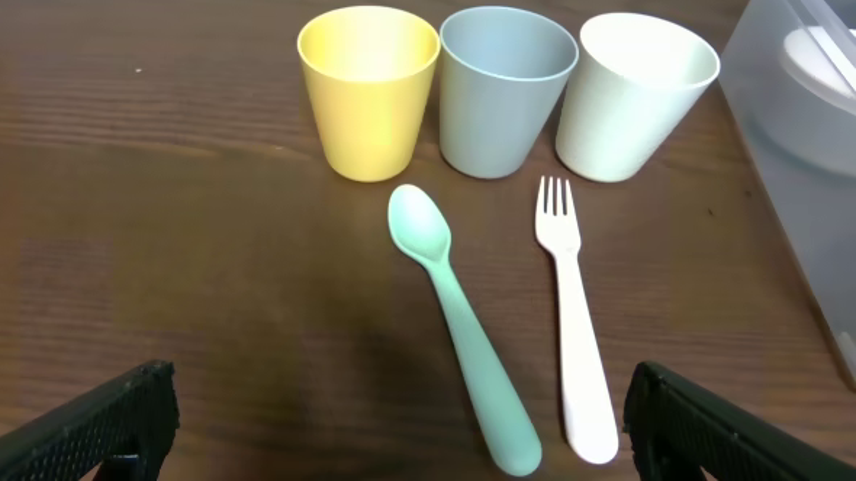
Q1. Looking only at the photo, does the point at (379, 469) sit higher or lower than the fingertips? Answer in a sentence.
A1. The point at (379, 469) is lower in the photo.

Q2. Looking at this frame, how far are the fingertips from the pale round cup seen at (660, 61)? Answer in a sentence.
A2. The distance separating the pale round cup seen at (660, 61) from the fingertips is 0.287 metres.

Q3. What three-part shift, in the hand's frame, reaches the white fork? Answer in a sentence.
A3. Seen from the gripper's frame, the fingertips reach the white fork by moving 0.085 metres right, 0.095 metres down and 0.072 metres forward.

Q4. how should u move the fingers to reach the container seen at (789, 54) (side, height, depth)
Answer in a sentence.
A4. Expressed in the hand's own frame, the displacement to the container is 0.240 metres right, 0.039 metres up and 0.228 metres forward.

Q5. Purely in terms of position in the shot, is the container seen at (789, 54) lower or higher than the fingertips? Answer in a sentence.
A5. In the shot, the container seen at (789, 54) appears higher than the fingertips.

